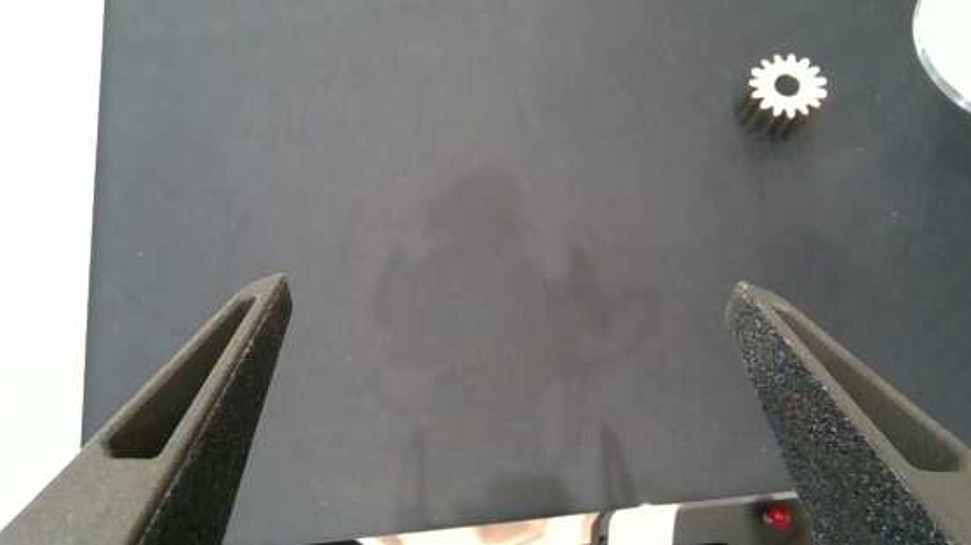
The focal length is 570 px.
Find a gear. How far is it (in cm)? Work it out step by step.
Pixel: (785, 93)
Edges: (752, 74), (806, 117)
Size in the image = √((806 - 752)² + (117 - 74)²) = 69 px
Real size ≈ 4.1 cm
Depth = focal length × real size / size in the image = 570 × 4.1 / 69 = 33.9 cm
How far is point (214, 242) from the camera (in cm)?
36.2
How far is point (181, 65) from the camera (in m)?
0.395
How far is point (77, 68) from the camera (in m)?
0.431
